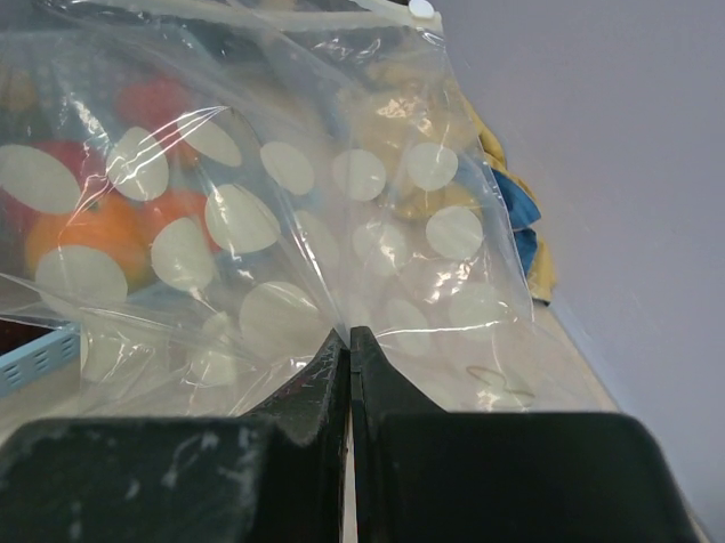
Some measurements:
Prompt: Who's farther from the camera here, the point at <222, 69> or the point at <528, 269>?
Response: The point at <528, 269>

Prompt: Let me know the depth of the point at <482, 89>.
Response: Approx. 62.4 cm

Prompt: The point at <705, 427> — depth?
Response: Approx. 54.8 cm

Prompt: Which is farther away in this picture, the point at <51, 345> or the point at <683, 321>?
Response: The point at <683, 321>

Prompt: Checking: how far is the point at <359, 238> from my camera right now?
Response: Approx. 24.6 cm

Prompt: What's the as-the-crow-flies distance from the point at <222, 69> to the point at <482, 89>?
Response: Approx. 45.6 cm

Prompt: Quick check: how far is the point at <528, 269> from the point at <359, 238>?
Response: Approx. 38.2 cm

